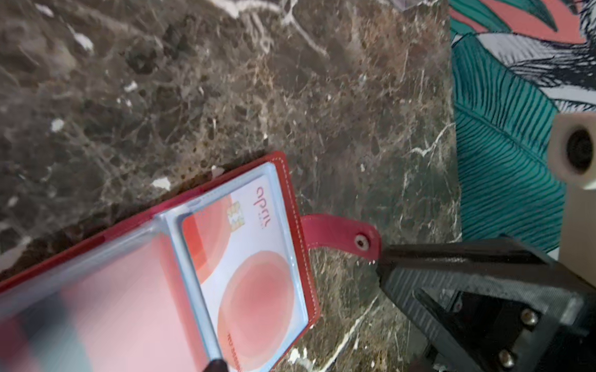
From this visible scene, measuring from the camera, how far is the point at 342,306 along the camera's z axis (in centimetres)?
26.0

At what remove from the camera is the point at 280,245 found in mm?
191

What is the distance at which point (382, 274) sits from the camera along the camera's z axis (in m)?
0.167

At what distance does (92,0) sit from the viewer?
12.4 cm

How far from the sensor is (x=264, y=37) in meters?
0.192

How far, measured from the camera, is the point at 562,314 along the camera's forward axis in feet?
0.477

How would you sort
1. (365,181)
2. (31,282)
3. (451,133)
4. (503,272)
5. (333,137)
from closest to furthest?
(31,282)
(503,272)
(333,137)
(365,181)
(451,133)

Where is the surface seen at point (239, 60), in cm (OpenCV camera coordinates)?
(-3.0, -6.1, 17.8)

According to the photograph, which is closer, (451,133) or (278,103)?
(278,103)

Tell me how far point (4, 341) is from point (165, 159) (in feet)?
0.242

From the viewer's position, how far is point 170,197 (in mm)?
150

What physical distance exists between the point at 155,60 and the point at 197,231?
6.8cm

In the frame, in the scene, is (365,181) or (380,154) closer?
(365,181)

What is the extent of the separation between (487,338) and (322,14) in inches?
8.20

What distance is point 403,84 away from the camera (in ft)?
1.161

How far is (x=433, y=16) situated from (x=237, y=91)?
36.9cm

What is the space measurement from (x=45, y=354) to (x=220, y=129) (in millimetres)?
103

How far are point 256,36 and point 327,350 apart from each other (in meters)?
0.198

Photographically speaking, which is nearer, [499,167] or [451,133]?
[451,133]

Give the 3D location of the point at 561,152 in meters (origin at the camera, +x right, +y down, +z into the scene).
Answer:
(0.129, -0.016, 0.162)

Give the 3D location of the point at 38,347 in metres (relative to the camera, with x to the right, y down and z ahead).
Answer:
(-0.075, 0.044, 0.105)

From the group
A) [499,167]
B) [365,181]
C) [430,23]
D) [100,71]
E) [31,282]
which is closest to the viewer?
[31,282]

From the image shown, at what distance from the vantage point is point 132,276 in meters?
0.126
